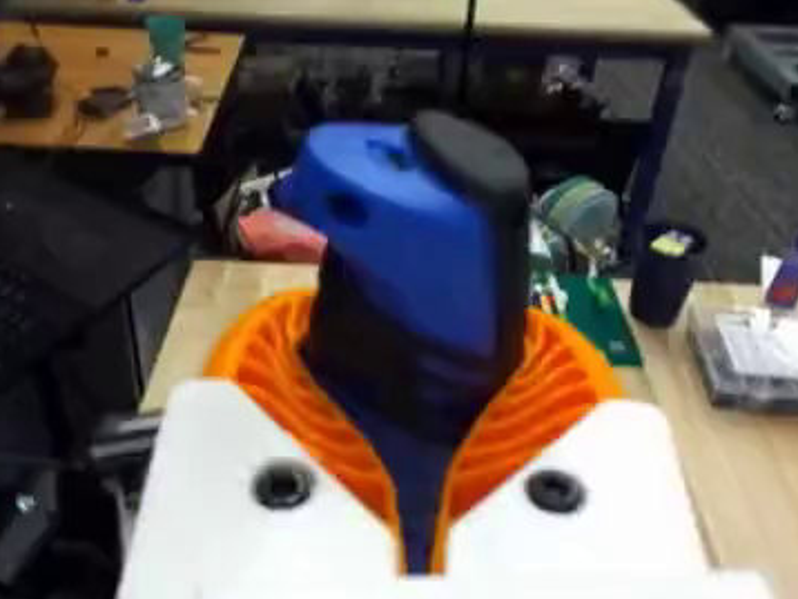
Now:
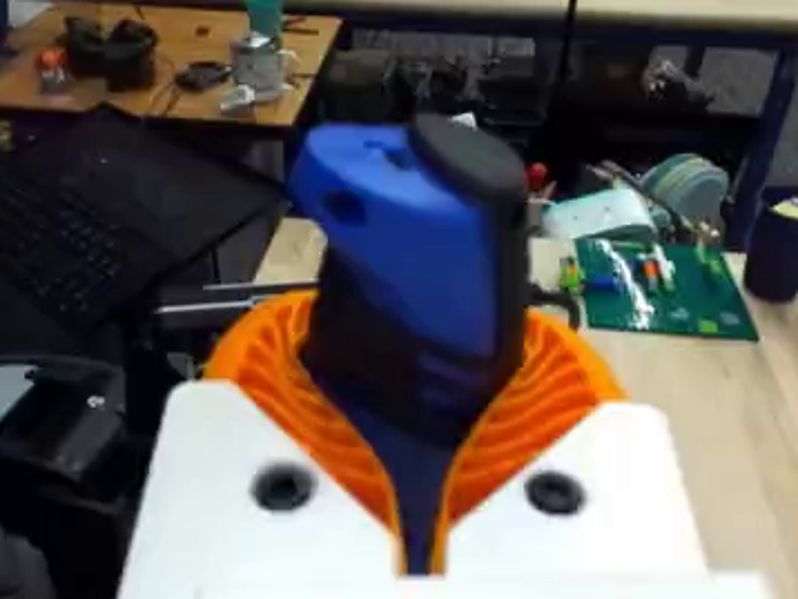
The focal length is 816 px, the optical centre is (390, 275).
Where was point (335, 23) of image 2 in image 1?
[238, 40]
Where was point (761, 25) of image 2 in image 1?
[648, 37]
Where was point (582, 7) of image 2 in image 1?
[479, 23]
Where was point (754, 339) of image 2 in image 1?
[638, 364]
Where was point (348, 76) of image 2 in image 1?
[255, 84]
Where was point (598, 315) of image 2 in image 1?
hidden
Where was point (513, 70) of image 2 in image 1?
[417, 70]
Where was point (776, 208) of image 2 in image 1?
[655, 243]
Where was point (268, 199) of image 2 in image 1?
[179, 243]
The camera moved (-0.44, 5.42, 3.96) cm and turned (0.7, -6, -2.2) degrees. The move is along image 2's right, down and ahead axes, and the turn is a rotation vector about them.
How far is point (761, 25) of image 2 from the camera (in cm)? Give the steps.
Match in image 1: (648, 37)
Lens distortion: small
Without the rotation = (648, 37) rotated by (-0.7, 6, 2.2) degrees = (754, 50)
Shift in y = 50 - 25 = 25 px
Pixels from centre = 50 - 275 = -225 px
Depth = (focal length × move down - pixels from centre × move ahead) / shift = (816 × 5.42 - (-225) × 3.96) / 25 = (4422.72 - (-891)) / 25 = 5313.72 / 25 = 212.5 cm
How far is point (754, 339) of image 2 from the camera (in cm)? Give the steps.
Match in image 1: (638, 364)
Lens distortion: small
Without the rotation = (638, 364) rotated by (-0.7, 6, 2.2) degrees = (731, 389)
Shift in y = 389 - 339 = 50 px
Pixels from centre = 389 - 275 = 114 px
Depth = (focal length × move down - pixels from centre × move ahead) / shift = (816 × 5.42 - 114 × 3.96) / 50 = (4422.72 - 451.44) / 50 = 3971.28 / 50 = 79.4 cm
